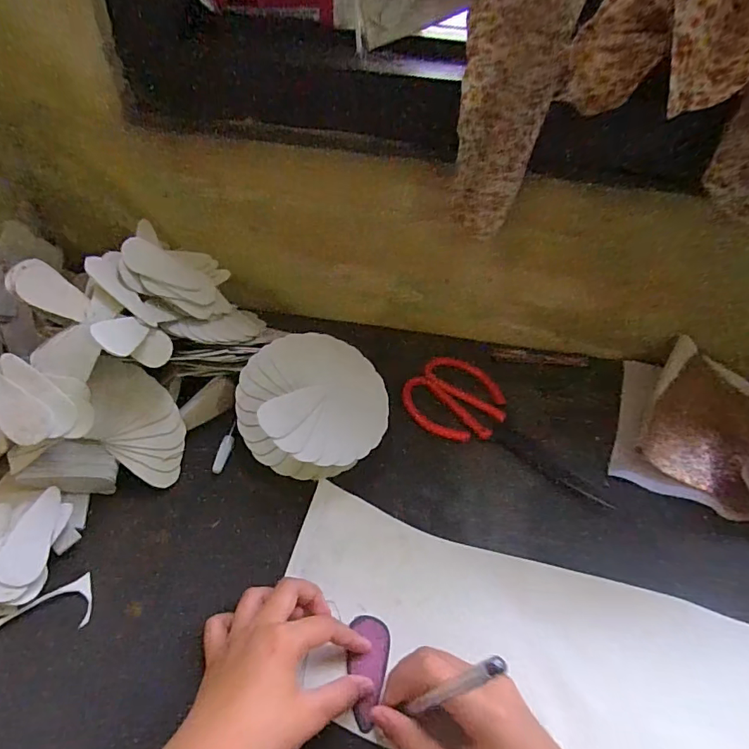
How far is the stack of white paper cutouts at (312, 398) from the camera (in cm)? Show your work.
Edges: (234, 406), (389, 406)
Physical size ≈ 14.2 cm
Size in pixels = 389 - 234 = 155 px
Focal length ≈ 470 px
Depth = focal length * physical size / size in pixels = 470 * 14.2 / 155 = 43.1 cm
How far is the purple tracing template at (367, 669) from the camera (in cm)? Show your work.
Edges: (370, 616), (362, 733)
Physical size ≈ 8.3 cm
Size in pixels = sqrt((370 - 362)^2 + (733 - 616)^2) = 117 px
Depth = focal length * physical size / size in pixels = 470 * 8.3 / 117 = 33.3 cm
